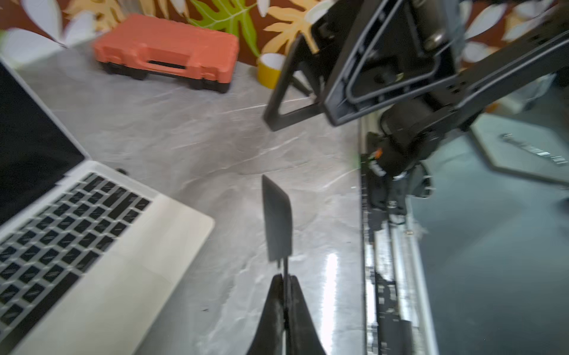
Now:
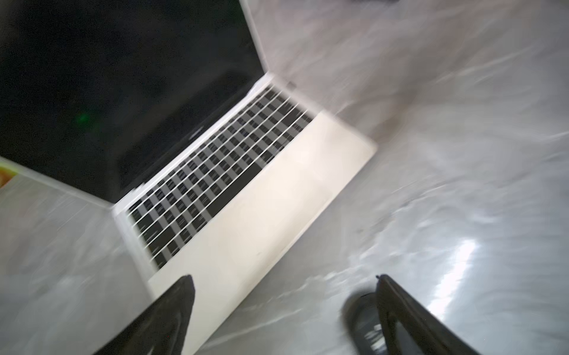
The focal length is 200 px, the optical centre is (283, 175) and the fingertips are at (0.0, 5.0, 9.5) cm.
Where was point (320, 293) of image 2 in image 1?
out of view
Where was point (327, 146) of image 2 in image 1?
[167, 230]
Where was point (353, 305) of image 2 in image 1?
out of view
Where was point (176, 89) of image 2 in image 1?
out of view
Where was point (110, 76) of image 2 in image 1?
out of view
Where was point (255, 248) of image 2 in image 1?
out of view
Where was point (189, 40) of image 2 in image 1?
out of view
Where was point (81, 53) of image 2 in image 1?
out of view
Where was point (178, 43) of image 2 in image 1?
out of view
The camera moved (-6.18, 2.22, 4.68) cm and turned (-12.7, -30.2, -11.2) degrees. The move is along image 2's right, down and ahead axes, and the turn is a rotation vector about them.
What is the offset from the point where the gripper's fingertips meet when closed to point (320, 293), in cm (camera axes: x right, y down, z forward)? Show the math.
Match in image 1: out of view, so can't triangulate
Estimated depth ≈ 20.8 cm
Right of the camera ≈ 3.9 cm
Down from the camera ≈ 11.5 cm
From the fingertips = (right, down, depth) − fingertips = (3.9, 11.5, 20.8) − (0.0, 5.0, 9.5) = (3.9, 6.5, 11.3) cm
Is that point where the fingertips would close? no
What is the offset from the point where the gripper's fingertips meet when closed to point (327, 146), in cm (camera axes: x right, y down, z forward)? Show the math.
Match in image 1: (167, 230)
Lens distortion: small
Corrected for the turn = (167, 230) rotated by (12.7, 30.2, 11.2) degrees = (281, 169)
Shift in x = 281 − 327 = -46 px
Pixels from centre = 281 − 283 = -2 px
Depth = (focal length × move right − pixels from centre × move ahead) ÷ shift = (200 × (-6.18) − (-2) × 4.68) ÷ (-46) = (-1236 − (-9.36)) ÷ (-46) = -1226.64 ÷ (-46) = 26.7 cm
Right of the camera ≈ 6.0 cm
Down from the camera ≈ -3.6 cm
From the fingertips = (right, down, depth) − fingertips = (6.0, -3.6, 26.7) − (0.0, 5.0, 9.5) = (6.0, -8.6, 17.2) cm
Is that point where the fingertips would close? no
